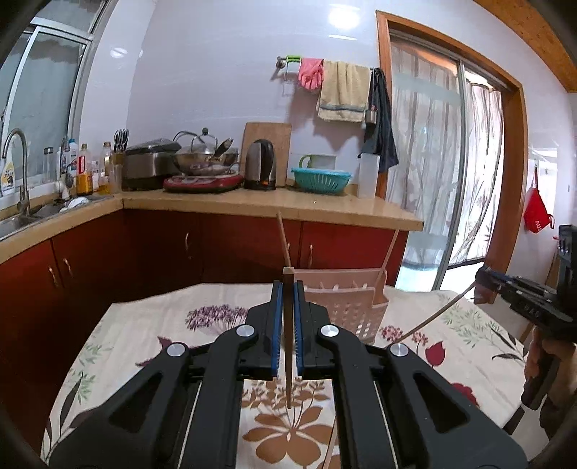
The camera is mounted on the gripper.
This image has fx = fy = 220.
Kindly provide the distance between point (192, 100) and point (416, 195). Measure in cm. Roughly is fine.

~159 cm

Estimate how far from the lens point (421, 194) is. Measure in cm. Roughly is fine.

I'd say 134 cm.

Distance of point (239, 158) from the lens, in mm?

The depth is 1159 mm.

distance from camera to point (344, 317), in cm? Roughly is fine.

It's about 34 cm away.

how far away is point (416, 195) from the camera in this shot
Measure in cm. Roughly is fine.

About 134 cm from the camera.

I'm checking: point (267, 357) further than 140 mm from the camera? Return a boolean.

False

